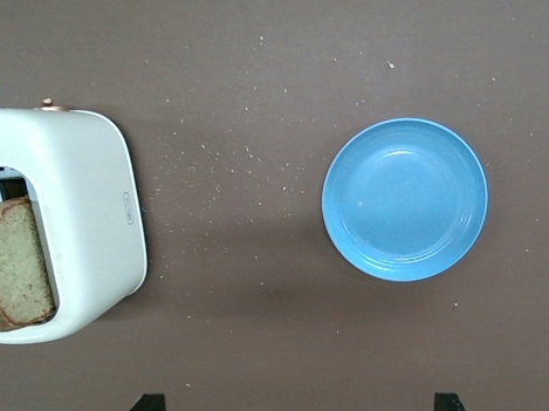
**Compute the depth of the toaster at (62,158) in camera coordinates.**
I'd estimate 417 millimeters.

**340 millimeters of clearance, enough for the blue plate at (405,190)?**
Yes

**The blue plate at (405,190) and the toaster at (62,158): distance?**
It's about 367 millimeters.

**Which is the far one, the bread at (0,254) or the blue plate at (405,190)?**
The blue plate, I'd say.

